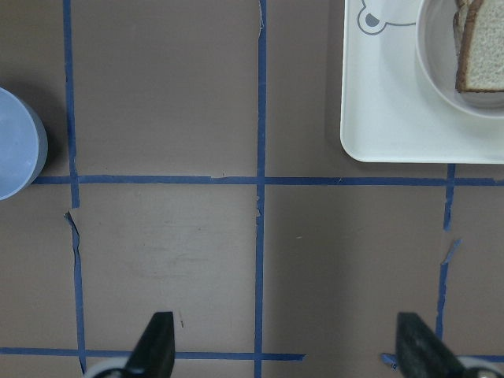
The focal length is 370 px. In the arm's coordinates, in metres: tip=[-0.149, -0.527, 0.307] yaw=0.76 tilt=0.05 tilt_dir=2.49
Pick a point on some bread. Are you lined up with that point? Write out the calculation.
Bread: pixel (480, 72)
Going straight down, the gripper lands at: (267, 218)
Gap right in the image ≈ 0.245 m
Gap up in the image ≈ 0.171 m
Image right, in the arm's axes = (cos(yaw), sin(yaw)) = (cos(0.76), sin(0.76)) = (0.725, 0.689)
Image up, in the arm's axes = (-sin(yaw), cos(yaw)) = (-0.689, 0.725)
Move = gap right × image right + gap up × image up = 0.245 × (0.725, 0.689) + 0.171 × (-0.689, 0.725) = (0.060, 0.293) m
Goal = tip + move = (-0.149, -0.527) + (0.060, 0.293) = (-0.089, -0.234) m
Length of the move = √(0.060² + 0.293²) = 0.299 m
Lined up (within 0.02 m)? 0.299 ≥ 0.02, so no
